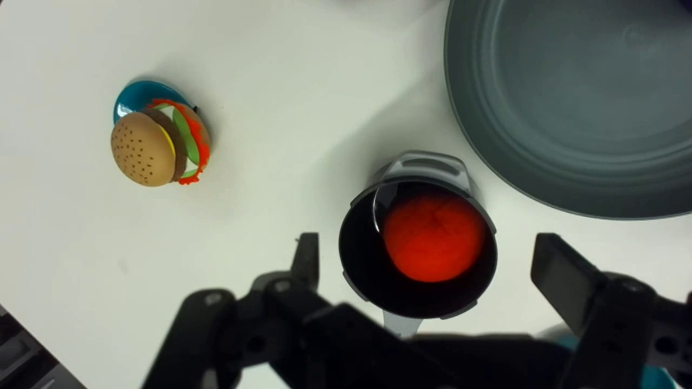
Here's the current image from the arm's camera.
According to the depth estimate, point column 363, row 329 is ninety millimetres from the camera.
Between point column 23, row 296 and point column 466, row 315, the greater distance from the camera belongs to point column 23, row 296.
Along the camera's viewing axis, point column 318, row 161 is three hundred sixty-four millimetres out.
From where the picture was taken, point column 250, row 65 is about three hundred forty-five millimetres away.
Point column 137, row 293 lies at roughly four hundred ninety-three millimetres from the camera.
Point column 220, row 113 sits three hundred sixty-nine millimetres from the camera.
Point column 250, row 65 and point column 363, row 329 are three hundred six millimetres apart.
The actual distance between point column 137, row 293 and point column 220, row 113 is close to two hundred seventy-four millimetres.
